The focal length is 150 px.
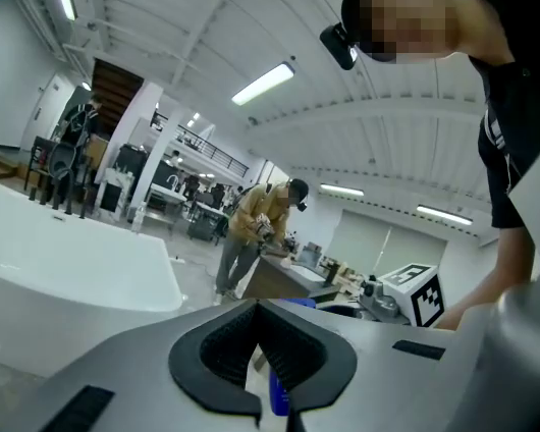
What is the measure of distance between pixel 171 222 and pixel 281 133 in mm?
2961

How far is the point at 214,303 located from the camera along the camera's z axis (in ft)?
4.47

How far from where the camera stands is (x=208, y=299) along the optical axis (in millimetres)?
1436

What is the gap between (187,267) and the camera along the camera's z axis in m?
1.85

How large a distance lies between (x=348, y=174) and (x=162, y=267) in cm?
402.4

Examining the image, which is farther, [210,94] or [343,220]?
[343,220]

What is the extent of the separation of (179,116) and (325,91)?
2587 millimetres

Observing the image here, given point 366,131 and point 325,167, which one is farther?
point 325,167

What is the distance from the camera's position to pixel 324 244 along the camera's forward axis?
15.826 ft

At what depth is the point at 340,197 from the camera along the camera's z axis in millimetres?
4869

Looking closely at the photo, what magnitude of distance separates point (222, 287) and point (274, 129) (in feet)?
9.23

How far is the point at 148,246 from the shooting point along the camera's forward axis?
786 mm

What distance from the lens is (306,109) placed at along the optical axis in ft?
7.30

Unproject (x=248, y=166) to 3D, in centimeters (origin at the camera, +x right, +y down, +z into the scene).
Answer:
(-77.0, -179.8, 541.2)

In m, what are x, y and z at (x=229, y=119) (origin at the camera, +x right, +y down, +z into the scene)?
(-0.882, -2.243, 3.180)

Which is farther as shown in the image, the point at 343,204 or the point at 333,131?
the point at 343,204

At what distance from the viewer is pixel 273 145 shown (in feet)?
12.45

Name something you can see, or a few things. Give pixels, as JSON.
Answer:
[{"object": "person", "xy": [252, 235]}]
